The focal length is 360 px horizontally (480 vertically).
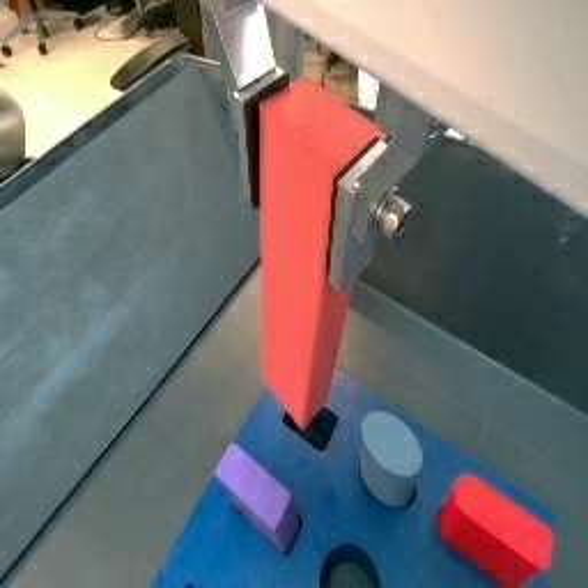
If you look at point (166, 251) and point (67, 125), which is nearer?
point (166, 251)

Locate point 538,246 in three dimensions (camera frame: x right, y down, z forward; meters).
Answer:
(0.218, -0.031, 0.309)

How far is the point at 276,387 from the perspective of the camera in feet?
0.751

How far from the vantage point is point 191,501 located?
0.338 m

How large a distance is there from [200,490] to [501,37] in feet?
1.153

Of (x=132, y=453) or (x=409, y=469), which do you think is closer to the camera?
(x=409, y=469)

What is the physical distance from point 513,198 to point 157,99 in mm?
402

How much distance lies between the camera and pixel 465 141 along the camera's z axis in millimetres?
316

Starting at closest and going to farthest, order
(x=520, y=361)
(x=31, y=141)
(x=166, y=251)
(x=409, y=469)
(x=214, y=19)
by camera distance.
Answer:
1. (x=214, y=19)
2. (x=409, y=469)
3. (x=520, y=361)
4. (x=166, y=251)
5. (x=31, y=141)

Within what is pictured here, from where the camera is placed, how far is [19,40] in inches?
125.39

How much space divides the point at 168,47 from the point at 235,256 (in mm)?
806

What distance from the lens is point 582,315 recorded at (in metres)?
0.306

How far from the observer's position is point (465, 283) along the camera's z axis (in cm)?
36.0

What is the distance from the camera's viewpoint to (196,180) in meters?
0.456

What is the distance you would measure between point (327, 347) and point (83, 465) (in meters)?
0.304

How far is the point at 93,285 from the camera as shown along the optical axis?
1.260ft

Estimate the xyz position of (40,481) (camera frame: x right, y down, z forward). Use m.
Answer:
(-0.237, 0.135, 0.340)

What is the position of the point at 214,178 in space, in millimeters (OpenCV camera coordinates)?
(-95, -114, 468)

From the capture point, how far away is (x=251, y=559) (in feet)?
0.862

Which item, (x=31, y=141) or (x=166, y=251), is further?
(x=31, y=141)

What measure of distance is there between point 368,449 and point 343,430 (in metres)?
0.061

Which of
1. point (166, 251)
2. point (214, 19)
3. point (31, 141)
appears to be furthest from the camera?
point (31, 141)

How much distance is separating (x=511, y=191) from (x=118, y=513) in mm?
421
